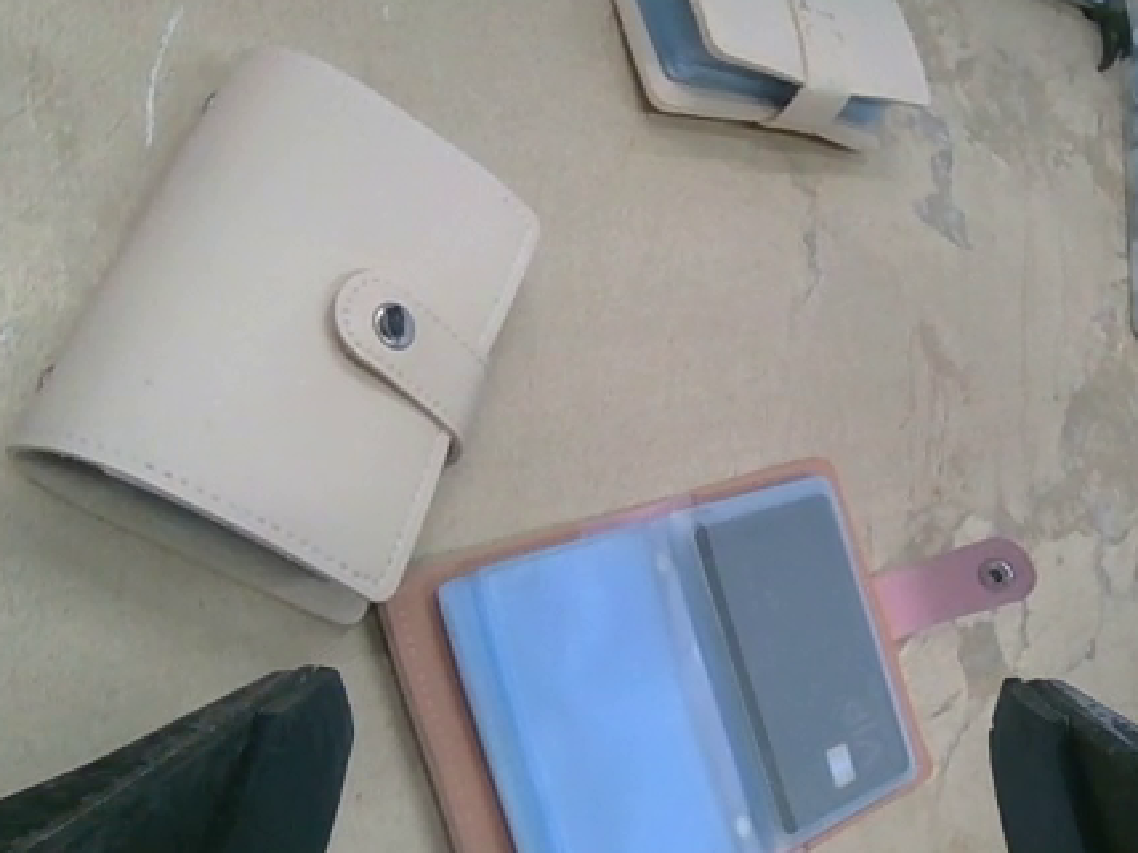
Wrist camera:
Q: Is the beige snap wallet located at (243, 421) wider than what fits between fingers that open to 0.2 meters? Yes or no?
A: No.
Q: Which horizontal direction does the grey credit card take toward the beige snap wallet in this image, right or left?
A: Left.
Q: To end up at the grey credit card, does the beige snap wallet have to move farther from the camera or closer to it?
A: Farther.
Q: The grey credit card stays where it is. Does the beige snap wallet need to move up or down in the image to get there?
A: Down.
